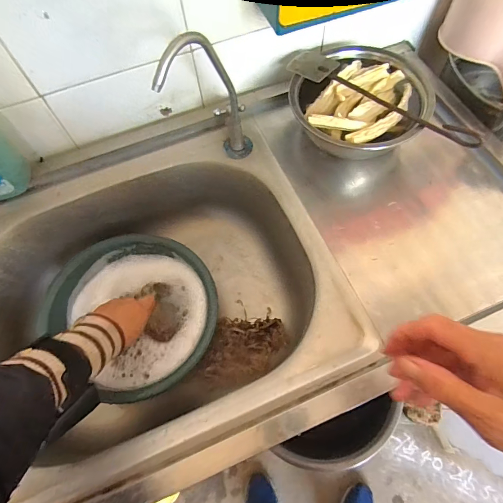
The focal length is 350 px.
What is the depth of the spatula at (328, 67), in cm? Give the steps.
Edge pixels: (294, 57), (482, 142)
Actual size ≈ 26.8 cm
Apparent size = √((482 - 294)² + (142 - 57)²) = 206 px
Distance = focal length · actual size / apparent size = 350 · 26.8 / 206 = 45.5 cm
